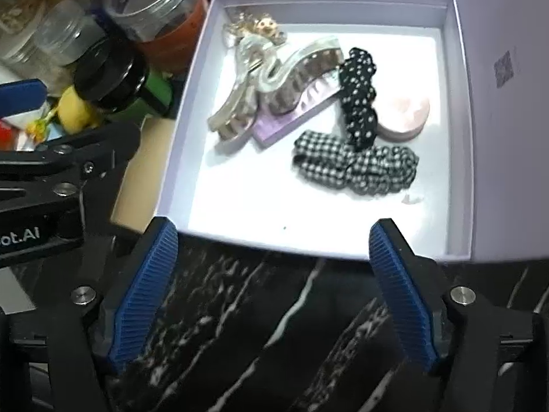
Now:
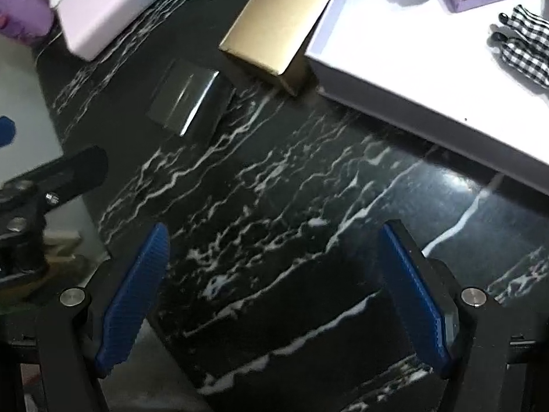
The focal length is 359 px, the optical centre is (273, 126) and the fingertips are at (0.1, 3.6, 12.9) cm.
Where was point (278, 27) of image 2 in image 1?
[142, 201]
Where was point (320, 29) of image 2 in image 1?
[160, 204]
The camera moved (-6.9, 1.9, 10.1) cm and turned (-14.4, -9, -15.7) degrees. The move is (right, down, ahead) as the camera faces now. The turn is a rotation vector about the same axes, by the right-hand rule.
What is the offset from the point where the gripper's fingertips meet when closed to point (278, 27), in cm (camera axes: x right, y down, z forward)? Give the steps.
Match in image 1: (142, 201)
Lens distortion: too large to triangulate
Depth ≈ 19.3 cm
Right of the camera ≈ 0.3 cm
Down from the camera ≈ -5.5 cm
Offset = (right, down, depth) − fingertips = (0.3, -5.5, 19.3) − (0.1, 3.6, 12.9) = (0.2, -9.1, 6.4) cm
Between the fingers? no
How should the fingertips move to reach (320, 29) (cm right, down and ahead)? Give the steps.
Match in image 1: (160, 204)
Lens distortion: too large to triangulate
Depth ≈ 16.5 cm
Right of the camera = (x − centre x) × depth / focal length = (320 − 273) × 16.5 / 359 = 2.2 cm
Down from the camera = (y − centre y) × depth / focal length = (29 − 126) × 16.5 / 359 = -4.5 cm
Offset = (right, down, depth) − fingertips = (2.2, -4.5, 16.5) − (0.1, 3.6, 12.9) = (2.1, -8.1, 3.6) cm
Between the fingers? no
